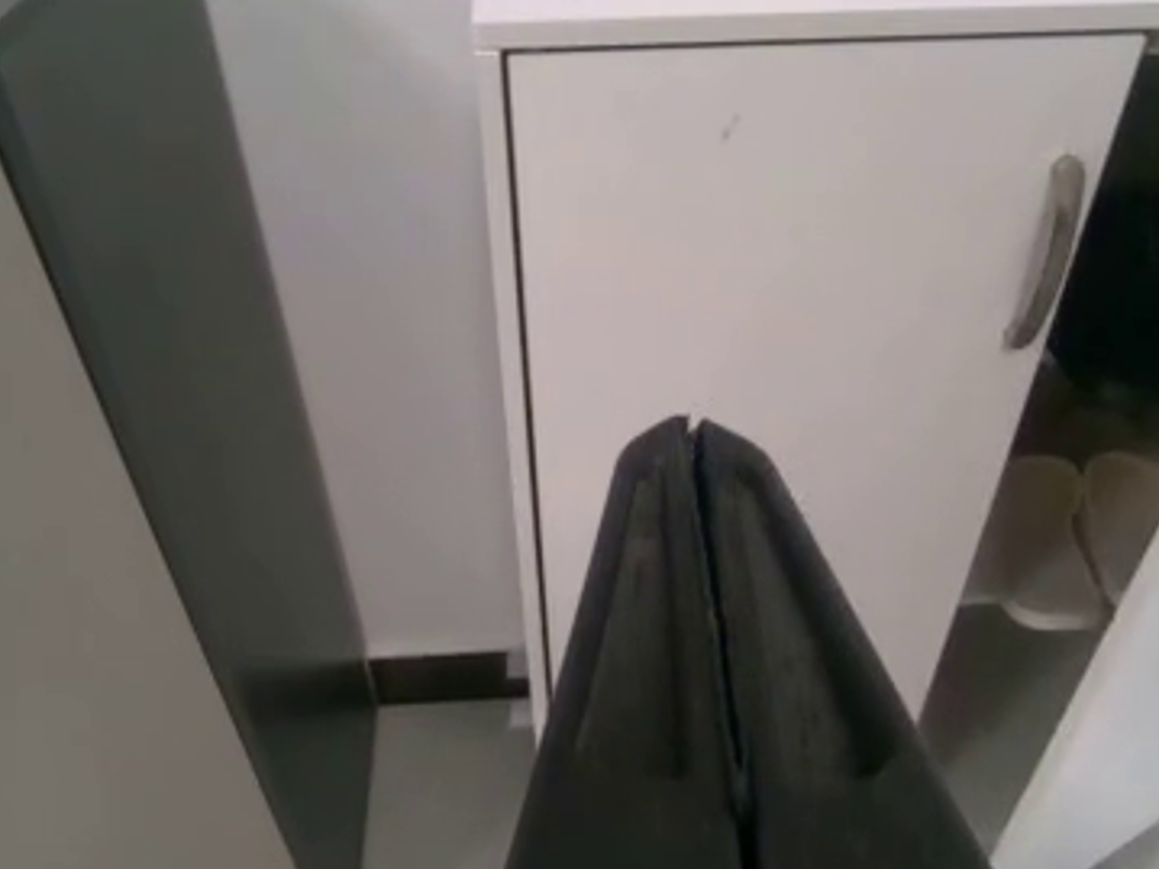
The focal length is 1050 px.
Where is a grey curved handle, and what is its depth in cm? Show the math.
Position in the image: (1066, 176)
Opposite edges: (1023, 346), (1076, 159)
Apparent size = √((1076 - 1023)² + (346 - 159)²) = 194 px
Real size ≈ 8.4 cm
Distance = focal length × real size / apparent size = 1050 × 8.4 / 194 = 45.5 cm
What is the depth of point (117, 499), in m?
0.494
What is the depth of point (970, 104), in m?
0.396
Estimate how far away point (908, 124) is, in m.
0.398
